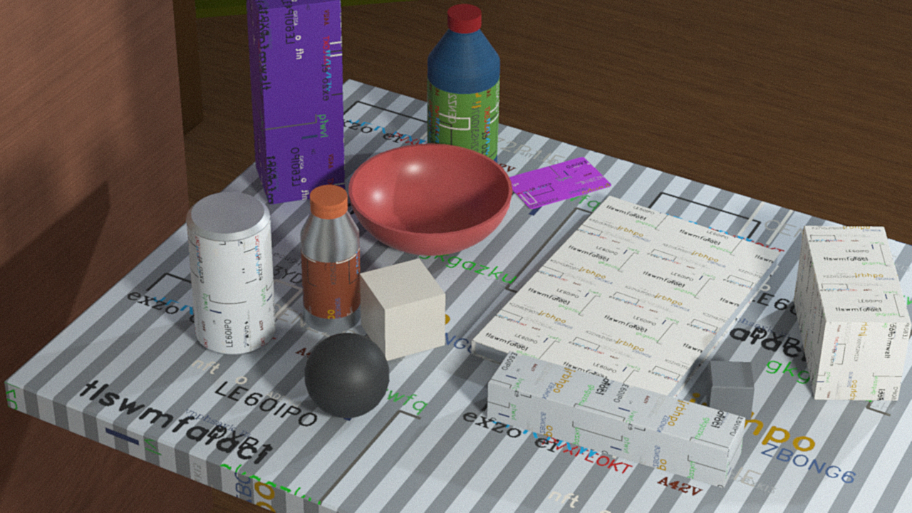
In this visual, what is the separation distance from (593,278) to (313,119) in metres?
0.288

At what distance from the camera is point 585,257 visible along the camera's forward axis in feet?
5.741

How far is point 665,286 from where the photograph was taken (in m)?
1.718

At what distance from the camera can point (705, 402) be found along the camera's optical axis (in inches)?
63.77

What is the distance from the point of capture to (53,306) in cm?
206.0

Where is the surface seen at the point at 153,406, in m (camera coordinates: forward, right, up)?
(1.608, -0.239, -0.119)

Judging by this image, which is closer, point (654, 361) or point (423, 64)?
point (654, 361)

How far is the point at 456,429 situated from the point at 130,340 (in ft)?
0.949

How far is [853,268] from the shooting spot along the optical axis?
163.5cm

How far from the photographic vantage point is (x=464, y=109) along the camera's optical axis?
1.821 meters

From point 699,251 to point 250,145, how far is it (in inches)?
59.76

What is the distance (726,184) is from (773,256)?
1354mm

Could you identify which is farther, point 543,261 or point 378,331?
point 543,261

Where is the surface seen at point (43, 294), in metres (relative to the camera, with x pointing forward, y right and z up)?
(2.039, -0.413, -0.038)

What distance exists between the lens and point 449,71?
1.804 m

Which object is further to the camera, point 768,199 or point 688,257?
point 768,199

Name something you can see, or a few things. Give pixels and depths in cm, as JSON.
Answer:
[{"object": "box", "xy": [851, 313], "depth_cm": 158.6}]

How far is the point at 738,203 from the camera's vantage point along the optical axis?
6.058 feet
